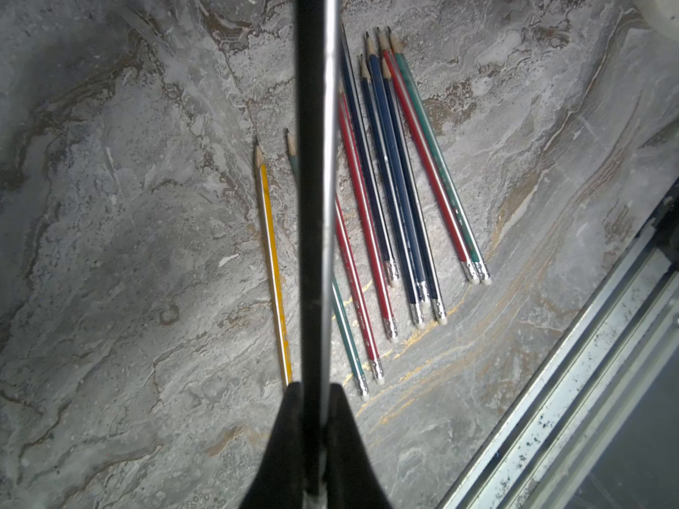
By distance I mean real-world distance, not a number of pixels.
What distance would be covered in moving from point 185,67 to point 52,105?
3.29 inches

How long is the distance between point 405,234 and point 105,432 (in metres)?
0.24

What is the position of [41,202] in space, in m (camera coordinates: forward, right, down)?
(0.163, -0.186, -0.030)

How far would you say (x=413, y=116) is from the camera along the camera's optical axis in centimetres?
20.0

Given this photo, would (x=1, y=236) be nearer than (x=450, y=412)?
Yes

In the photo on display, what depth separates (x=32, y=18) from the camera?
15.2 cm

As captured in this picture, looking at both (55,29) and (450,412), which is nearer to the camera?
(55,29)

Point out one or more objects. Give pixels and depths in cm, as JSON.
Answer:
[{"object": "black pencil", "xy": [382, 176], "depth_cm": 20.4}]

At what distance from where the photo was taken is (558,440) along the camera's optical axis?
25.6 centimetres

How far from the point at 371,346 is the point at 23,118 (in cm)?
26.2

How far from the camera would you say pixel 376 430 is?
22.3 centimetres

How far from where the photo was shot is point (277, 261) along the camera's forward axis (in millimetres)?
193

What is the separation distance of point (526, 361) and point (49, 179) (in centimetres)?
36.2

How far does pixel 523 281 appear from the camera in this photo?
237mm

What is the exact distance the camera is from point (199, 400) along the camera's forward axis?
0.19 metres

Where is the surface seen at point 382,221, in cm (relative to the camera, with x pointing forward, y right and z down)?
(20.3, 2.9, -2.3)

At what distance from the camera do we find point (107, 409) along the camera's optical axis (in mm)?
182

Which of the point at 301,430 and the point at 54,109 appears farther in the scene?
the point at 54,109
